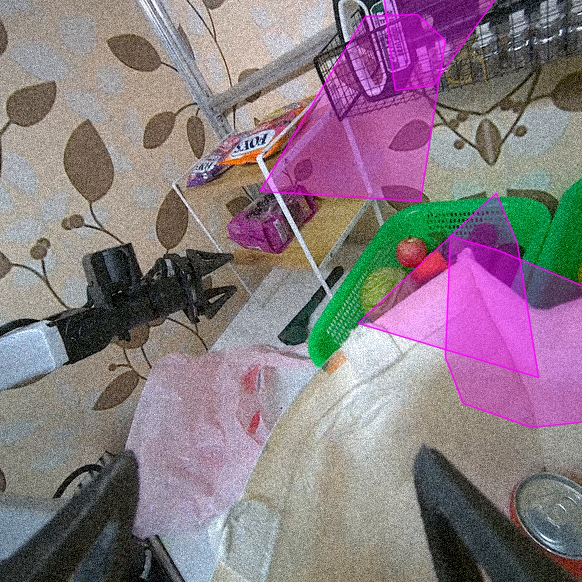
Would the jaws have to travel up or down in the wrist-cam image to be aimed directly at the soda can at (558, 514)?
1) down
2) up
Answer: 1
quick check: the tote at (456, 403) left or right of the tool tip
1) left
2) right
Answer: 2
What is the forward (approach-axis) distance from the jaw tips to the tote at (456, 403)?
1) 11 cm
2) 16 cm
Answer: 2
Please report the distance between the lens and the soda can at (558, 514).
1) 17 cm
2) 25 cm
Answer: 2
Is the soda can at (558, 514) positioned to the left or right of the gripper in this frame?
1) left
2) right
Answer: 2
